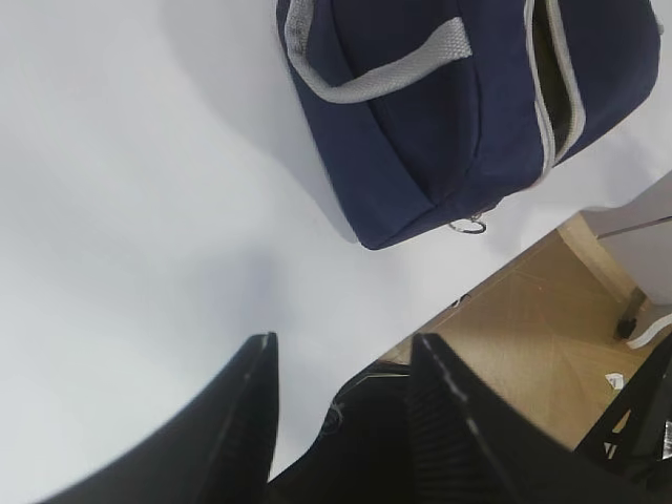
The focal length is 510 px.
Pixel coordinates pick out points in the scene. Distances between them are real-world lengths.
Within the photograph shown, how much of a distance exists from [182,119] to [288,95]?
0.316ft

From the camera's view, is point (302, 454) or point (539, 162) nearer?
point (539, 162)

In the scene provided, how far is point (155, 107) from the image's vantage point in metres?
0.426

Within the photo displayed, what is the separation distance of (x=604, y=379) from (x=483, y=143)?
1435mm

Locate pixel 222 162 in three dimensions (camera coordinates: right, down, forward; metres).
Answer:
(-0.096, -0.061, 0.433)

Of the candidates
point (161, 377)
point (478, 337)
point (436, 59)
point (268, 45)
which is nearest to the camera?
point (436, 59)

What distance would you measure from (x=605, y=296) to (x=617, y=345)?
143 millimetres

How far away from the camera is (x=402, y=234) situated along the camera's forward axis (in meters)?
0.388

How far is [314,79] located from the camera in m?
0.355

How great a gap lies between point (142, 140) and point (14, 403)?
0.211m

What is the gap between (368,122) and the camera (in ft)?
1.166

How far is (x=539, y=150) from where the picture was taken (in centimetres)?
29.3

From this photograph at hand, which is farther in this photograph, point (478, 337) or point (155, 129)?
point (478, 337)

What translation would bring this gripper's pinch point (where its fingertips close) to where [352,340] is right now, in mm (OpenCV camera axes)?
(11, 58, 316)

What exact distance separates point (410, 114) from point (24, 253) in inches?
11.38

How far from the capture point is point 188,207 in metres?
0.417

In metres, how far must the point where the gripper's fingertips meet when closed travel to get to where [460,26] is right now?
0.206

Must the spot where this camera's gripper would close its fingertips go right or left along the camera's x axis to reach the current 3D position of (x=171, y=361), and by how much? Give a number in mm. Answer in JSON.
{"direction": "left", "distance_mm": 126}

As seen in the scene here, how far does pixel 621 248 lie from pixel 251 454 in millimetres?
1596

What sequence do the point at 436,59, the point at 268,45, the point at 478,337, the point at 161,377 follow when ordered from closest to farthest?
the point at 436,59
the point at 161,377
the point at 268,45
the point at 478,337

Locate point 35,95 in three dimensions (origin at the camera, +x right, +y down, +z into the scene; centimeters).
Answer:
(-23.1, -10.7, 39.9)

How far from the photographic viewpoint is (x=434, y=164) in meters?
0.314

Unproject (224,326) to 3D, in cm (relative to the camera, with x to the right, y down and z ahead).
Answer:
(-8.8, 7.2, 40.7)

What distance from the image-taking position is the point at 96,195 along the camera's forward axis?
0.398 m

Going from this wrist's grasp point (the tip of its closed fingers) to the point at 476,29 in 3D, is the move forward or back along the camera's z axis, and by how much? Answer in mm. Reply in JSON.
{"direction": "forward", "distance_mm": 142}

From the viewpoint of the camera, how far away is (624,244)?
143.8 cm

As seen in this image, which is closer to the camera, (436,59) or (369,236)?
(436,59)
